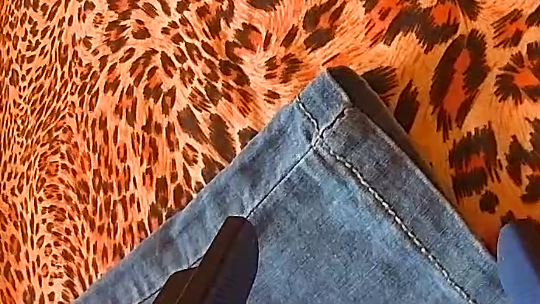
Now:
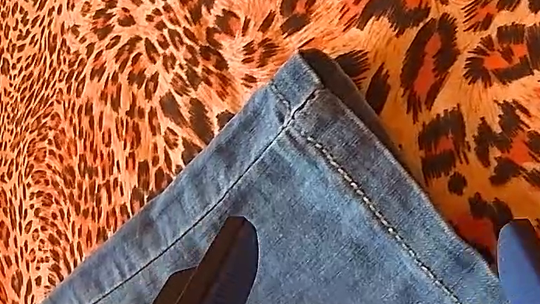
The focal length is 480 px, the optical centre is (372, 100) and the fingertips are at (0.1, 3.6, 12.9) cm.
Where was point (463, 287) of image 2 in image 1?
out of view
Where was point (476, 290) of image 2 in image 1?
out of view
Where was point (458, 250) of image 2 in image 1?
[492, 270]
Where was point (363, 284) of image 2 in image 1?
[394, 303]
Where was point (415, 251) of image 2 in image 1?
[448, 271]
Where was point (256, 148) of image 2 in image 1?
[282, 167]
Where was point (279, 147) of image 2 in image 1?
[307, 166]
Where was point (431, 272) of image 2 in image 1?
[464, 292]
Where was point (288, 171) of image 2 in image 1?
[316, 190]
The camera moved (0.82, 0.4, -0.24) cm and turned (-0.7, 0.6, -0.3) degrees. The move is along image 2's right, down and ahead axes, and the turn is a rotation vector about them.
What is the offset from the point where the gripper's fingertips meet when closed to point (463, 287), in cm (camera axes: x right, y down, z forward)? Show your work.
Same point in image 1: out of view, so can't triangulate
Depth ≈ 13.1 cm
Right of the camera ≈ 2.7 cm
Down from the camera ≈ 5.5 cm
From the fingertips = (right, down, depth) - fingertips = (2.7, 5.5, 13.1) - (0.1, 3.6, 12.9) = (2.6, 1.9, 0.2) cm
Would closing now pinch that exact spot? maybe
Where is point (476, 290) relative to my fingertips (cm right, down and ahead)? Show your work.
Same point in image 1: out of view, so can't triangulate
Depth ≈ 12.9 cm
Right of the camera ≈ 3.0 cm
Down from the camera ≈ 5.5 cm
From the fingertips = (right, down, depth) - fingertips = (3.0, 5.5, 12.9) - (0.1, 3.6, 12.9) = (2.9, 1.9, 0.0) cm
Would closing now pinch that exact spot? maybe
